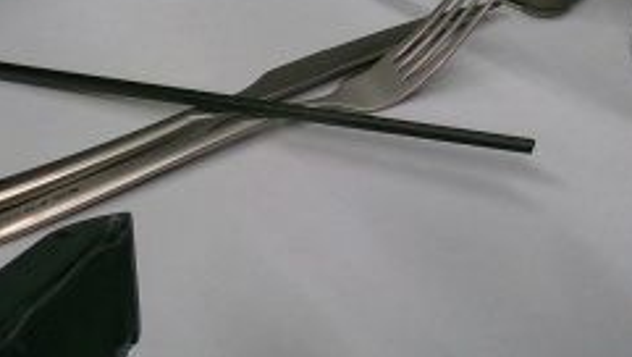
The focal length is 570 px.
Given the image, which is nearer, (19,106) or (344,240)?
(344,240)

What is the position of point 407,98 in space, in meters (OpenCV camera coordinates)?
(0.033, -0.028, 0.203)

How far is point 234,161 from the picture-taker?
19.9cm

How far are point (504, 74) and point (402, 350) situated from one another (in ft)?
0.358

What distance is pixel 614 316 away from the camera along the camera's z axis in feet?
0.451

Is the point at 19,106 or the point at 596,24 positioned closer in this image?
the point at 596,24

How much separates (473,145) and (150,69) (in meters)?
0.141

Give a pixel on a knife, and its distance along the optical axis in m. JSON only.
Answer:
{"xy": [114, 156], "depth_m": 0.202}

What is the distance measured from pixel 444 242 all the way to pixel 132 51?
0.168 m

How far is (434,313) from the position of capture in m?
0.149

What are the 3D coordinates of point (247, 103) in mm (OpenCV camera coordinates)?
(-24, -26, 203)

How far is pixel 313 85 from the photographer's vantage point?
0.215m

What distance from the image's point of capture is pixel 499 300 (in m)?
0.147

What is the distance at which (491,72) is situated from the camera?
20.4 cm

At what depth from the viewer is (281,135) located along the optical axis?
0.666ft

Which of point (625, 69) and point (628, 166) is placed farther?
point (625, 69)

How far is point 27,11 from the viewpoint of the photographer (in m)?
0.297

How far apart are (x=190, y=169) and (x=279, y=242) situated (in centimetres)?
4.8
